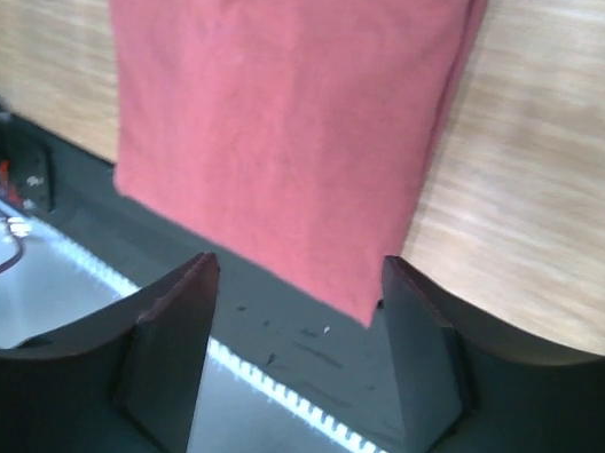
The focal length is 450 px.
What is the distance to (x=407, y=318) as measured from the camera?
0.11m

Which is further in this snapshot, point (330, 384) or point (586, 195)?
point (330, 384)

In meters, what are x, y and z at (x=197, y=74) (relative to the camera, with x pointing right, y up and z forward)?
(-0.061, 0.089, 0.259)

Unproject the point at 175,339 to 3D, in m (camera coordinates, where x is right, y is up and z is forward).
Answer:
(-0.029, -0.025, 0.103)

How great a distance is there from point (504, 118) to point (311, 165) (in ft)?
0.32

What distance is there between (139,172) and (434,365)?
28.2 centimetres

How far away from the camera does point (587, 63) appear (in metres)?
0.17

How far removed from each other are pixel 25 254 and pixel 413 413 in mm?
533

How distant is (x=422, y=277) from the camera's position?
0.12 m

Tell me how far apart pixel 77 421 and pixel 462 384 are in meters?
0.06

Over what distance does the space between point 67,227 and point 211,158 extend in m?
0.24

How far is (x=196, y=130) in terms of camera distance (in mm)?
277

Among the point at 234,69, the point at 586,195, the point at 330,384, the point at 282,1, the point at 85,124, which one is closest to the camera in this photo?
the point at 586,195

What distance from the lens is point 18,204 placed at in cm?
47.3

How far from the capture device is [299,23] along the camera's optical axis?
216 mm

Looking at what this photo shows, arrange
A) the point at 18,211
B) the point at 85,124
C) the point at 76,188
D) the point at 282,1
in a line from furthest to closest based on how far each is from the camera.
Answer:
the point at 18,211 > the point at 76,188 > the point at 85,124 > the point at 282,1

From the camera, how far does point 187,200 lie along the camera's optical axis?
30.3 centimetres

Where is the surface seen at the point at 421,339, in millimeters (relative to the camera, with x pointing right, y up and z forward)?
(26, -25, 99)

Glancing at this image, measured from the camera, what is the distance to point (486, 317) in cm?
9.2

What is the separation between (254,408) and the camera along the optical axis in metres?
0.37

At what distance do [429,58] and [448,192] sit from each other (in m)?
0.06

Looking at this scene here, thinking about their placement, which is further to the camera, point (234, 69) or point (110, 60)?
point (110, 60)

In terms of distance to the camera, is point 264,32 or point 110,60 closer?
point 264,32
